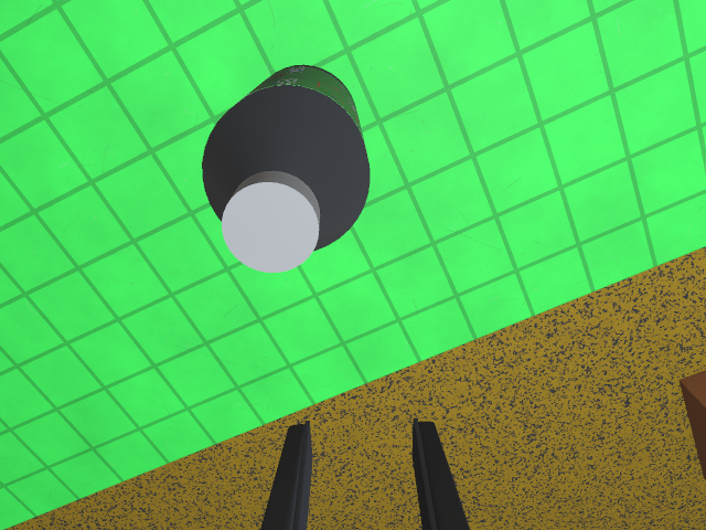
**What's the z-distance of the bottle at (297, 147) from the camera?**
Approx. 7.2 in

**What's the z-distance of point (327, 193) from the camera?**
Approx. 7.4 in

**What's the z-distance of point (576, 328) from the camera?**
Approx. 53.0 in

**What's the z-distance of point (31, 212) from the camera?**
Approx. 14.1 in

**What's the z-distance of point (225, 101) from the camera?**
Approx. 13.1 in

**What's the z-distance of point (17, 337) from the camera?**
Approx. 15.7 in

